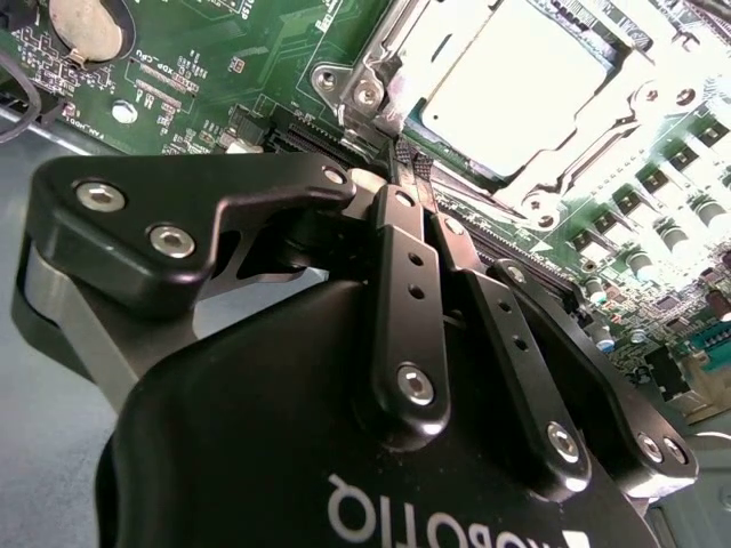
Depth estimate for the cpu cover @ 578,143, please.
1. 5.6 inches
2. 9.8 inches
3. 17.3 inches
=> 1.
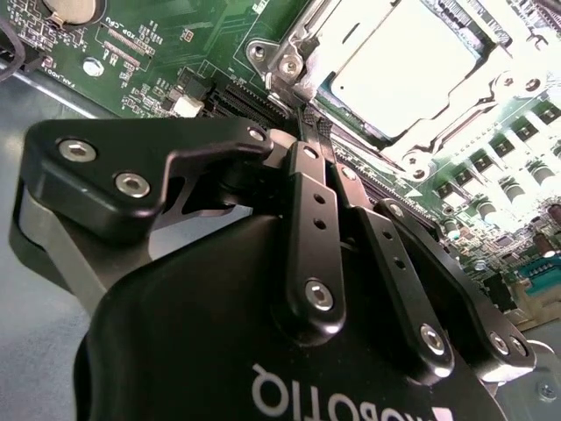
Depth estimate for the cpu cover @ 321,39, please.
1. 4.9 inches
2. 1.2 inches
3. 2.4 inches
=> 1.
